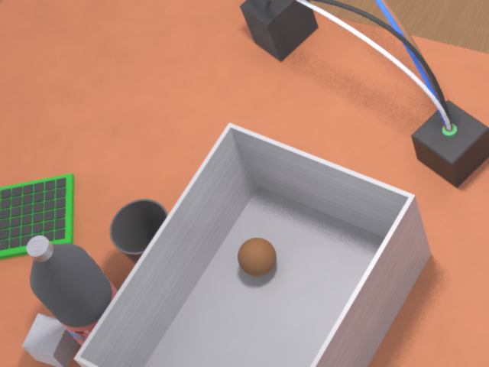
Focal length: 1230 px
What's the camera depth reading for the ball at (257, 257)?
1.77 meters
Tell me how far into the scene the cube at (50, 342) sits, measured from the camera.
1.78 meters
Checking: how far is the bottle at (69, 285) from my camera right now?
1.59 meters
What's the range from the camera to point (279, 231)?
1.84 meters
what is distance of point (457, 342) to the camera
1.68 meters
What's the z-distance of point (137, 303) from the camera?
1.71 meters
Point (408, 65) further away than point (366, 355)?
yes
